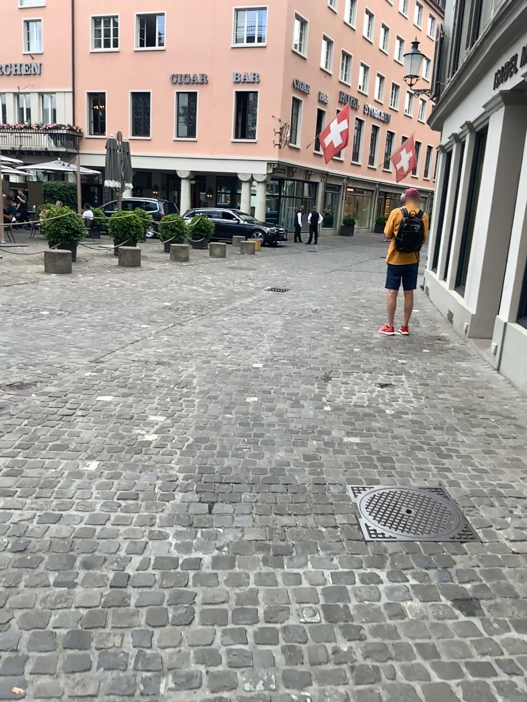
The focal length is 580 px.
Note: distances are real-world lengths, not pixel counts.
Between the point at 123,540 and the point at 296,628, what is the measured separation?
0.87 m

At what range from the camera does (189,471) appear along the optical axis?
10.3 ft

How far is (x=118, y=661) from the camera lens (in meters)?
1.80

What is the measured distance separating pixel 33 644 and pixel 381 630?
1.14 m

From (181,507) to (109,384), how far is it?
190cm

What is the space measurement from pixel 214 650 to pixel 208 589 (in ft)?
1.05

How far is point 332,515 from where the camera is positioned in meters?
2.74

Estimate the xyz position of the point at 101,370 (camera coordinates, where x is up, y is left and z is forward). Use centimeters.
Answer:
(-22, 130, 472)

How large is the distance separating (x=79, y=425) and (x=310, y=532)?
70.2 inches

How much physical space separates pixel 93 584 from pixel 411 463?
189 centimetres

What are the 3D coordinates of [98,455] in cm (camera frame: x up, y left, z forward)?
(-63, 92, 329)

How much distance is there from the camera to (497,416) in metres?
4.14

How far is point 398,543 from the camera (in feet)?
8.30

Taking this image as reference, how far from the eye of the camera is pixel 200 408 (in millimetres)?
4094

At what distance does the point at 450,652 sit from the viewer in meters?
1.89

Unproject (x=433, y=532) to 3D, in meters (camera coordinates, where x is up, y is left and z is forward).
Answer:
(-0.85, -0.77, 2.63)

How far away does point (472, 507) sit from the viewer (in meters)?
2.86

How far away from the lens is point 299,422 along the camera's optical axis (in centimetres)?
391
